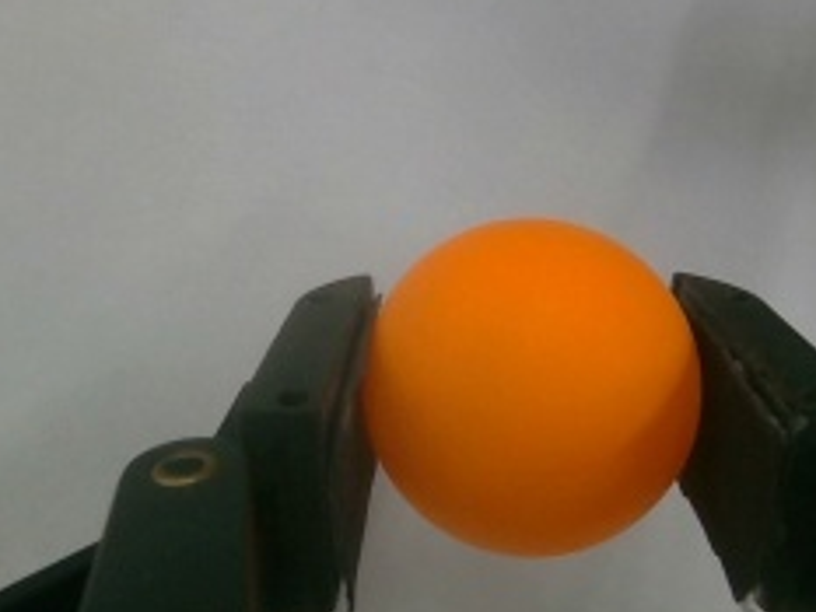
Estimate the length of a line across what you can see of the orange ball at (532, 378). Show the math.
Actual size ≈ 3.2 cm
Opposite edges: (532, 222), (532, 554)
Size in pixels = 554 - 222 = 332 px
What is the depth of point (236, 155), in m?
0.174
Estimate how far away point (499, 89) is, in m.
0.208
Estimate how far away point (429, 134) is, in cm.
19.3
